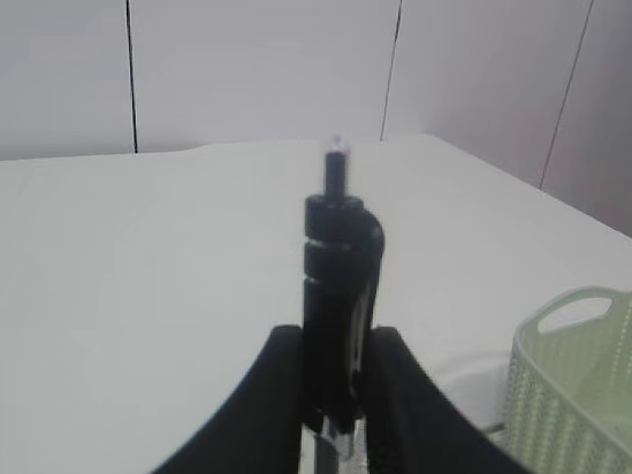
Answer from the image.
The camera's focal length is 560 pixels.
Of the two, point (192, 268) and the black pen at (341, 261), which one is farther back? point (192, 268)
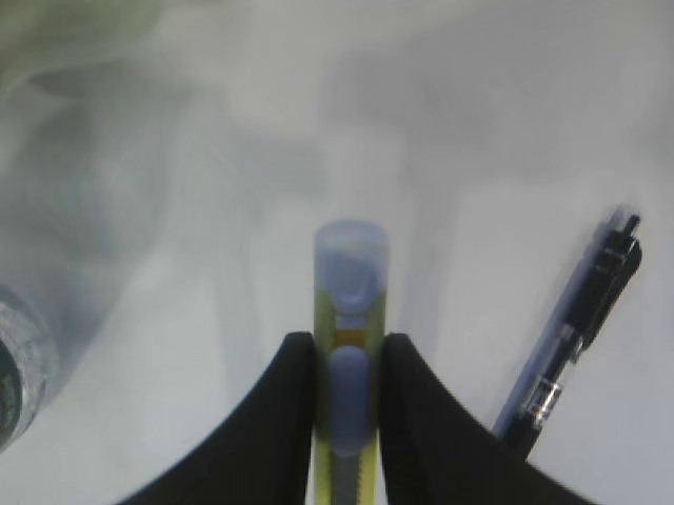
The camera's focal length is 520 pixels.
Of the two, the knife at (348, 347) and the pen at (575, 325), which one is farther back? the pen
